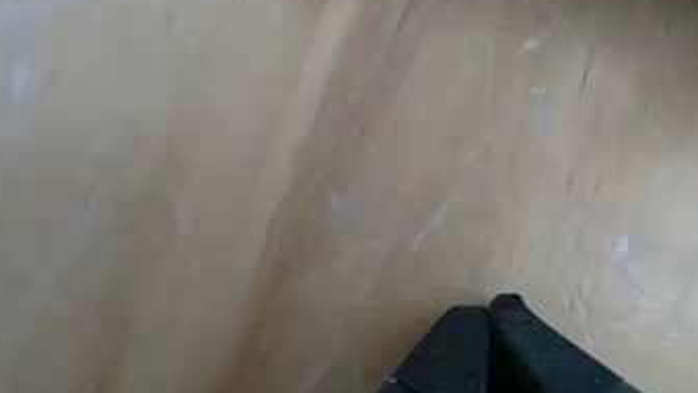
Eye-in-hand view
1. Estimate how far from the lens pixel <169, 239> is.
~9.0 cm
2. How much is the distance from pixel <386, 243> to pixel <561, 66>?
~4.6 cm
3. Please determine how far apart pixel <11, 91> and pixel <9, 105> are.
~0.2 cm
4. Pixel <561, 66> or pixel <9, 105>, which one's closer?
pixel <9, 105>
